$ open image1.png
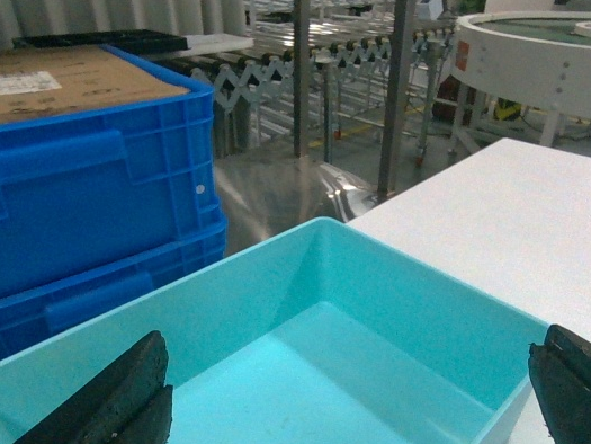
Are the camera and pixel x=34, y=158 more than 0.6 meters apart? no
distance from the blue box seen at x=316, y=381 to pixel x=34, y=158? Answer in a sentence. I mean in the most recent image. Going straight from the blue box seen at x=316, y=381 to pixel x=34, y=158 covers 0.304 meters.
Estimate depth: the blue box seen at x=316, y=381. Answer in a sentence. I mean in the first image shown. The distance from the camera to the blue box seen at x=316, y=381 is 0.389 meters.
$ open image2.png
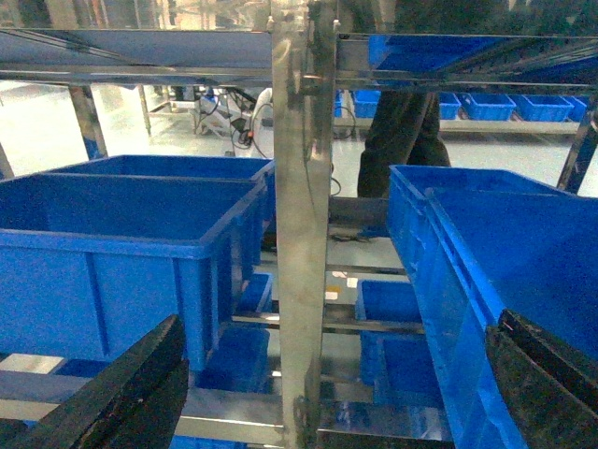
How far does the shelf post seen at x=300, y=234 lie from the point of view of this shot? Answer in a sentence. The shelf post seen at x=300, y=234 appears at a camera distance of 0.275 meters.
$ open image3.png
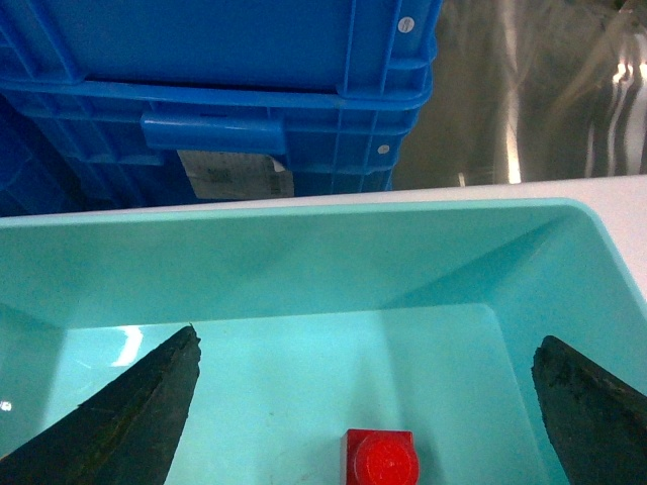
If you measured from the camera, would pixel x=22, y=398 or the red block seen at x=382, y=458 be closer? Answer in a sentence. In this photo, of pixel x=22, y=398 and the red block seen at x=382, y=458, the one closer to the camera is the red block seen at x=382, y=458.
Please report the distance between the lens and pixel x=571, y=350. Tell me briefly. The photo places pixel x=571, y=350 at a depth of 0.100 meters.
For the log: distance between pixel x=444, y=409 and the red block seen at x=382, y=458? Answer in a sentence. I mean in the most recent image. A straight line from pixel x=444, y=409 to the red block seen at x=382, y=458 would be 0.080 meters long.
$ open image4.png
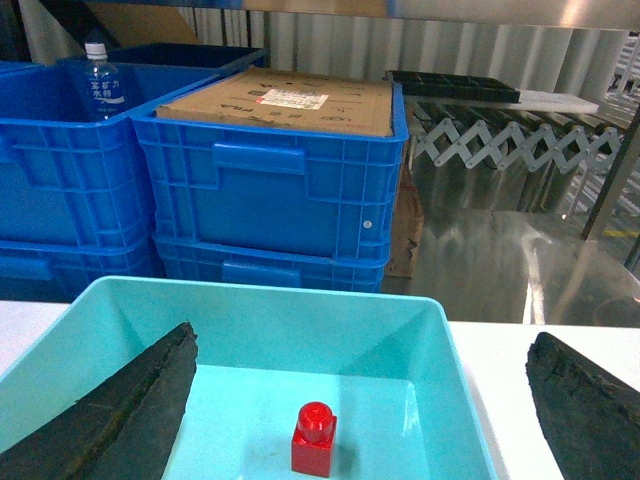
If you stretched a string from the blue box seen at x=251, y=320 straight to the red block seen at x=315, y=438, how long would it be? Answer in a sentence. The distance separating the blue box seen at x=251, y=320 and the red block seen at x=315, y=438 is roughly 0.126 meters.
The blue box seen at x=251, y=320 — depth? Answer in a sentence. Along the camera's viewing axis, the blue box seen at x=251, y=320 is 0.378 meters out.
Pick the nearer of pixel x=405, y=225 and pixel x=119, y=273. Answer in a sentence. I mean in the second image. In the depth comparison of pixel x=405, y=225 and pixel x=119, y=273, the closer one is pixel x=119, y=273.
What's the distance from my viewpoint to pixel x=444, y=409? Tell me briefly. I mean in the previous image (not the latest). The camera is separated from pixel x=444, y=409 by 0.226 meters.
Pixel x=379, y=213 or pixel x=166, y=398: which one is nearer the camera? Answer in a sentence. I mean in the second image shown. Comparing how far pixel x=379, y=213 and pixel x=166, y=398 are from the camera, the nearer is pixel x=166, y=398.
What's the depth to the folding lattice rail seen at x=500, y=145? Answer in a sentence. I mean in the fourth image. Relative to the camera, the folding lattice rail seen at x=500, y=145 sits at a depth of 1.352 meters.
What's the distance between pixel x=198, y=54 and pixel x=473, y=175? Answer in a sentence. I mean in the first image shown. The real-world distance between pixel x=198, y=54 and pixel x=473, y=175 is approximately 1.174 meters.
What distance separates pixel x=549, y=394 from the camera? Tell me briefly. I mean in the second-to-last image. Pixel x=549, y=394 appears at a camera distance of 0.091 meters.
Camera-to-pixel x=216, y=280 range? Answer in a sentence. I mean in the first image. Seen from the camera, pixel x=216, y=280 lies at a depth of 0.381 meters.
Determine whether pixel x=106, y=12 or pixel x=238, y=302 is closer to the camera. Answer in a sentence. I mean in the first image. Measured from the camera, the closer of pixel x=106, y=12 and pixel x=238, y=302 is pixel x=238, y=302.
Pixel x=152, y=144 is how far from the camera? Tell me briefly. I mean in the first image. The photo places pixel x=152, y=144 at a depth of 0.458 meters.
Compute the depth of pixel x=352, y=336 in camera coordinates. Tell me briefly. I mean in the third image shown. The distance from the camera to pixel x=352, y=336 is 0.244 meters.
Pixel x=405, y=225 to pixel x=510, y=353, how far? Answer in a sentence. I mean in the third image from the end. Taking depth into account, pixel x=405, y=225 and pixel x=510, y=353 are 0.714 meters apart.
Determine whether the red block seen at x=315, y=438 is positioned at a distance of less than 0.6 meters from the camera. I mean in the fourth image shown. yes
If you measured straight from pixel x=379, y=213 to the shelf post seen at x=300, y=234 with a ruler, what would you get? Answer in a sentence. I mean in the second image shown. A string stretched from pixel x=379, y=213 to the shelf post seen at x=300, y=234 would measure 0.848 meters.
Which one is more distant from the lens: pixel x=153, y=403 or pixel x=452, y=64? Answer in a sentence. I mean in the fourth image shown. Of pixel x=153, y=403 and pixel x=452, y=64, the more remote from the camera is pixel x=452, y=64.
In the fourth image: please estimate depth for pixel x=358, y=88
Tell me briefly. The camera sees pixel x=358, y=88 at a depth of 0.721 meters.
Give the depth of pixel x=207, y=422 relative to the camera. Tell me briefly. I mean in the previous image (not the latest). The z-distance from the camera to pixel x=207, y=422 is 0.216 meters.
